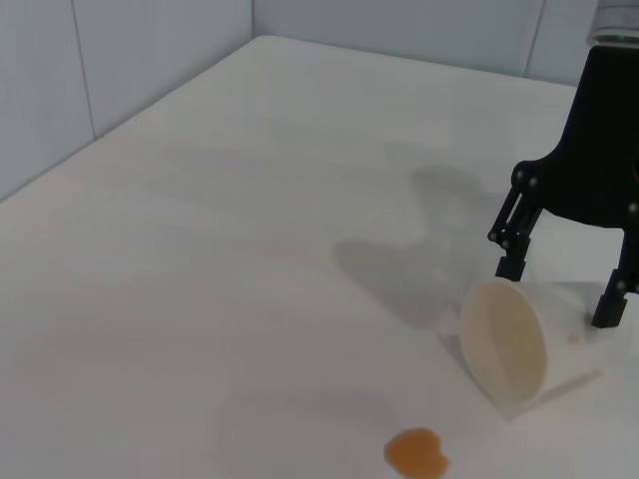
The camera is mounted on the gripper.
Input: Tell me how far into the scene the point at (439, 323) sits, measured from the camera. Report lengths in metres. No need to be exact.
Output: About 0.42m
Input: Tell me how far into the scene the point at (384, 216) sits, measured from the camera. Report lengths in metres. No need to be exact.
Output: About 0.53m
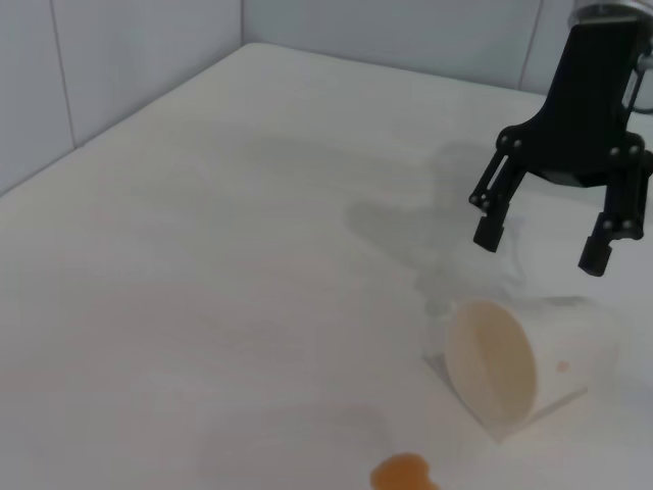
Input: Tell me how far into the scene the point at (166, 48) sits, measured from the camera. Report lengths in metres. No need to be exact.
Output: About 0.71m
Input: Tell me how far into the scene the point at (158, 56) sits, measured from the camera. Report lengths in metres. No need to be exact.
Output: About 0.69m
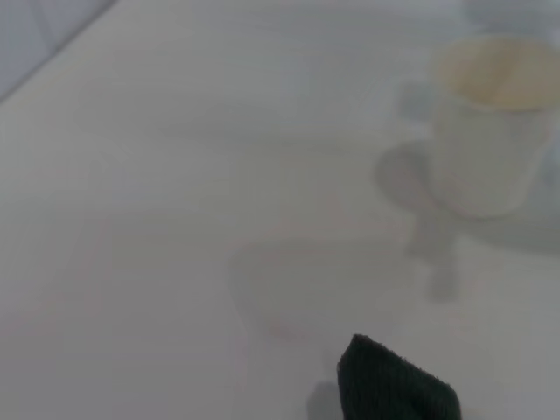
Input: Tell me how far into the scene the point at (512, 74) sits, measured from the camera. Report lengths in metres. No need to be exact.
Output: About 0.29m
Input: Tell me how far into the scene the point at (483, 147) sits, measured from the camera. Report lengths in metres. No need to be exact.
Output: About 0.26m
